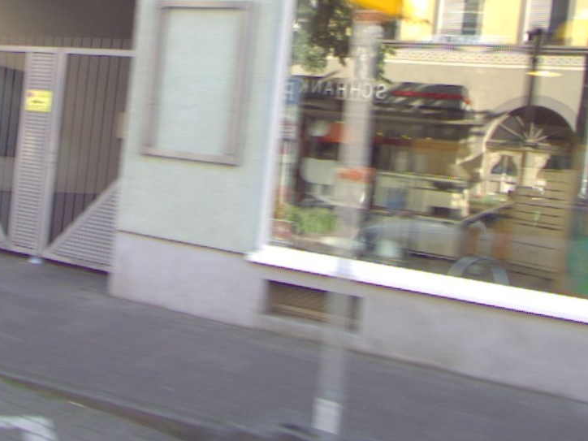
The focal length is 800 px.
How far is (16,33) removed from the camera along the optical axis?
30.8ft

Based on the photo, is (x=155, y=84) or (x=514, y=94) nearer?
(x=155, y=84)

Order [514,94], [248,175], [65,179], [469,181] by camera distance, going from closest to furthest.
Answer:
[248,175]
[469,181]
[65,179]
[514,94]

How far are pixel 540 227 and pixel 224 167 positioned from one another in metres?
2.84

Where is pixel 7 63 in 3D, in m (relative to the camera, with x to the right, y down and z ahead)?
(-3.50, -1.84, 9.30)

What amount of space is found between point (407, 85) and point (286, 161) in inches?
212

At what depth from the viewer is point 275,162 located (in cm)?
628

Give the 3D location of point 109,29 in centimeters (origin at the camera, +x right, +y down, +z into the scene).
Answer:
(-267, -265, 1119)

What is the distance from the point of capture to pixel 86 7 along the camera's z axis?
1064cm

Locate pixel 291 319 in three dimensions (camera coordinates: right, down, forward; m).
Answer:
(-0.05, 0.72, 6.23)

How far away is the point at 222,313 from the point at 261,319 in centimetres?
34

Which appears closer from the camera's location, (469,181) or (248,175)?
(248,175)

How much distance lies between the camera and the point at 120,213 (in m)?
6.57

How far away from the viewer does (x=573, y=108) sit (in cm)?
1289

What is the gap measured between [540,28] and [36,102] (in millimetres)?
7627

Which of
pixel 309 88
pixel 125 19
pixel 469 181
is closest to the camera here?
pixel 469 181

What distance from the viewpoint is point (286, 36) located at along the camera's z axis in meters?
6.22

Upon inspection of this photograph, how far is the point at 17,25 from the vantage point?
940 cm

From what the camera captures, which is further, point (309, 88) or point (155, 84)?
point (309, 88)

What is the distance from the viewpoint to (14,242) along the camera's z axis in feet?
26.0

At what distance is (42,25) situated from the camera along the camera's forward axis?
32.3 feet

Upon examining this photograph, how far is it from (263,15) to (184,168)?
1.31m

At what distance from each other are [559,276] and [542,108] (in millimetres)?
6425
